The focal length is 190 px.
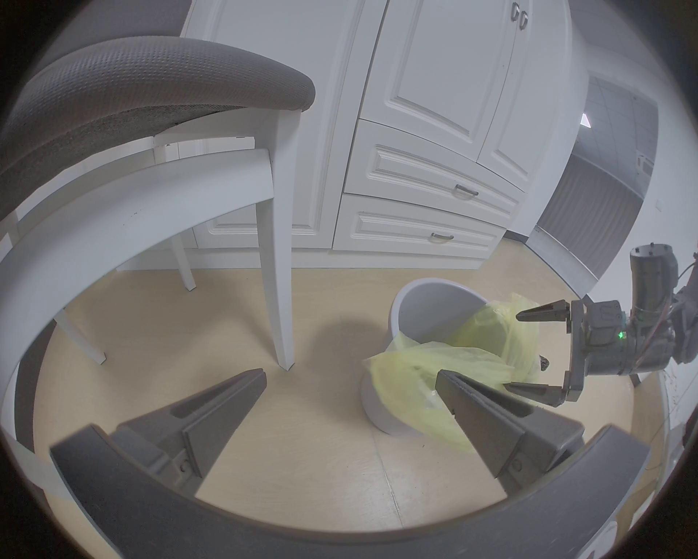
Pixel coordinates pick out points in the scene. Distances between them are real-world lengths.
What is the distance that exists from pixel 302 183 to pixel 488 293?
87.2 cm

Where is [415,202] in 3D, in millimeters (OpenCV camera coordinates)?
(199, -231, 522)

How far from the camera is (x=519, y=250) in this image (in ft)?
4.76

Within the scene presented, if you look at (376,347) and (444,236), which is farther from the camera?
(444,236)

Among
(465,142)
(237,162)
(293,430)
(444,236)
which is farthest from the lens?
(444,236)

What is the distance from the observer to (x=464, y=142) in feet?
1.35

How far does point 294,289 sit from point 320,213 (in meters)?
0.23

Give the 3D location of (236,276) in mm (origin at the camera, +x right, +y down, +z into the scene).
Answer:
(-341, -11, 521)

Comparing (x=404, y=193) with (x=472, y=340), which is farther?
(x=404, y=193)

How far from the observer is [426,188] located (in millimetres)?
496

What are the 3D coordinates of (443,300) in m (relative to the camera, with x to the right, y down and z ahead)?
(0.166, 0.035, 0.309)

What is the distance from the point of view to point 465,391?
65 mm

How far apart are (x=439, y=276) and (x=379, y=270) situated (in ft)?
0.91

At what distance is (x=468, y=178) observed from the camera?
492 mm

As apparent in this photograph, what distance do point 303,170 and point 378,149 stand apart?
7.40 inches

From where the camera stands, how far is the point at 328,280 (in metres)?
0.60

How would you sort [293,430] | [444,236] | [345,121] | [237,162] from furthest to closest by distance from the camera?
[444,236] → [345,121] → [293,430] → [237,162]

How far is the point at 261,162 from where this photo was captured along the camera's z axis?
4.42 inches

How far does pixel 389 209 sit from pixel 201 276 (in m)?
0.60

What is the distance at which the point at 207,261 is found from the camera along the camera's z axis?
1.623ft

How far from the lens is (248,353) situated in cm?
36.6

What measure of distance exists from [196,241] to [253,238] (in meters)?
0.17

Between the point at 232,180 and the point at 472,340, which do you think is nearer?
the point at 232,180
